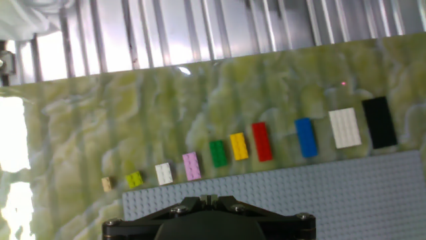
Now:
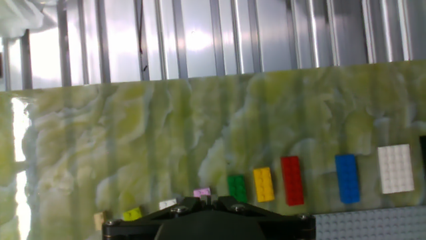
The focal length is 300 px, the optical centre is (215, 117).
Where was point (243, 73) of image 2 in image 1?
[215, 59]
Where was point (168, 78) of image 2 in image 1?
[154, 66]
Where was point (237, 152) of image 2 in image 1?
[215, 122]
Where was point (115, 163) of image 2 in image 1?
[115, 138]
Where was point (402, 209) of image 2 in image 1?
[352, 159]
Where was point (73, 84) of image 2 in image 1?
[77, 75]
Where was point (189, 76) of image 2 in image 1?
[172, 64]
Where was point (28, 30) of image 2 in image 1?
[36, 34]
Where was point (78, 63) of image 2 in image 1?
[80, 58]
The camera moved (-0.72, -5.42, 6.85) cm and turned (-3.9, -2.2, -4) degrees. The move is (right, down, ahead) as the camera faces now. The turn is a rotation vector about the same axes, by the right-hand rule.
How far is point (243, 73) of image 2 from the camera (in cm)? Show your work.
Match in image 1: (215, 59)
Lens distortion: small
Corrected for the turn = (215, 59) rotated by (3.9, 2.2, 4) degrees = (231, 38)
Parallax in y = 38 - 73 = -35 px
Pixels from centre = 38 - 117 = -79 px
Depth = (focal length · move down - pixels from centre · move ahead) / parallax = (300 · (-5.42) - (-79) · 6.85) / (-35) = (-1626 - (-541.15)) / (-35) = -1084.85 / (-35) = 31.0 cm
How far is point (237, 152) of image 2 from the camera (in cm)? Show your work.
Match in image 1: (215, 122)
Lens distortion: small
Corrected for the turn = (215, 122) rotated by (3.9, 2.2, 4) degrees = (227, 102)
Parallax in y = 102 - 152 = -50 px
Pixels from centre = 102 - 117 = -15 px
Depth = (focal length · move down - pixels from centre · move ahead) / parallax = (300 · (-5.42) - (-15) · 6.85) / (-50) = (-1626 - (-102.75)) / (-50) = -1523.25 / (-50) = 30.5 cm
